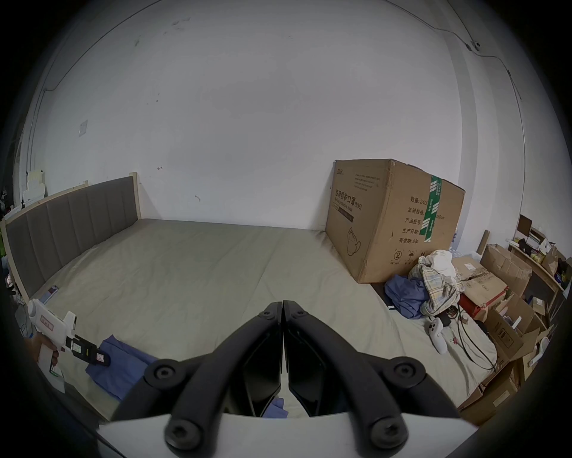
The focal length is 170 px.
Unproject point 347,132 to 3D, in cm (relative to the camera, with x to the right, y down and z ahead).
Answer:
(41.4, -64.9, 97.1)

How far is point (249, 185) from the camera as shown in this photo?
107.9cm

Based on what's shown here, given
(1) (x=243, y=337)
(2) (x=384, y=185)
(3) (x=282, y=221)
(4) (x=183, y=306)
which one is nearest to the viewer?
(1) (x=243, y=337)

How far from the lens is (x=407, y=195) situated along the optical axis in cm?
50.9

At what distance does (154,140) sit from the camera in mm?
898

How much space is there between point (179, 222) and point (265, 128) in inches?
34.57

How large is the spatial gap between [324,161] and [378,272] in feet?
2.513

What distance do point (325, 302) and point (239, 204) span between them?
0.853 meters

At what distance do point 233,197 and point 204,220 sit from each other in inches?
11.03

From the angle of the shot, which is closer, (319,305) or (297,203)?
(319,305)

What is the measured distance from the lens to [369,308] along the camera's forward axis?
1.648 ft

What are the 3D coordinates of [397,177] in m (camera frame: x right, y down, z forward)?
(0.384, -0.181, 0.486)

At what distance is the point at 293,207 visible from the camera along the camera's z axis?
1.152m

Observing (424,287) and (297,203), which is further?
(297,203)

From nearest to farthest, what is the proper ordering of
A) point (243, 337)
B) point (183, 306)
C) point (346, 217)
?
point (243, 337) → point (183, 306) → point (346, 217)

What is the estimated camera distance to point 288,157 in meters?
1.029

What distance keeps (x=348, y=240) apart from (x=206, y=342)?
2.362 feet

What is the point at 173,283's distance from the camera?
0.508 metres

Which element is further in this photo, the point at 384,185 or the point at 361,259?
the point at 361,259

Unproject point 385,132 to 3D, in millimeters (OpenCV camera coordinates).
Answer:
(717, -703, 961)

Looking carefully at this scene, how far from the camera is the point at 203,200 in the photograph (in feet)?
3.588

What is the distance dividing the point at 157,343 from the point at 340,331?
19.78 inches

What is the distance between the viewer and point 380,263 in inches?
24.08
